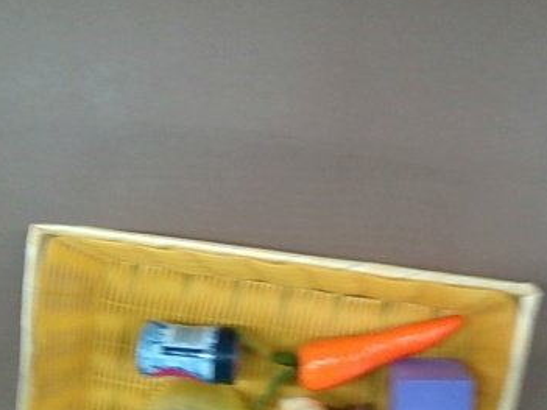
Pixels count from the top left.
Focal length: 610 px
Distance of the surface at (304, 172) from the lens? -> Maybe 519 mm.
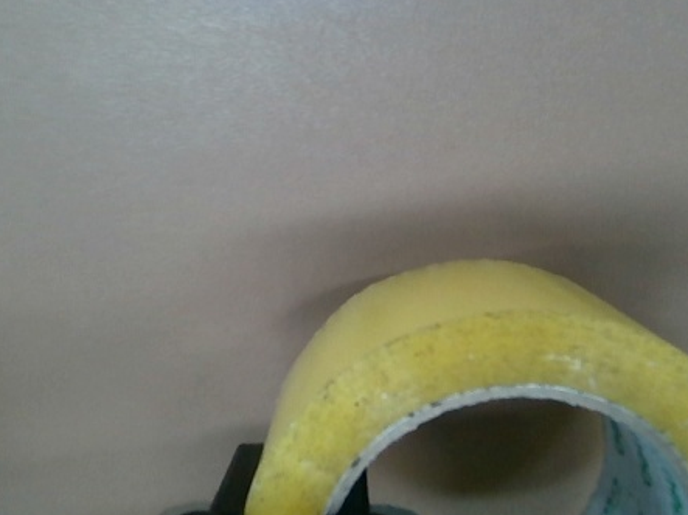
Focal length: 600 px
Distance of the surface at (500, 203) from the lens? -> Maybe 175 mm.
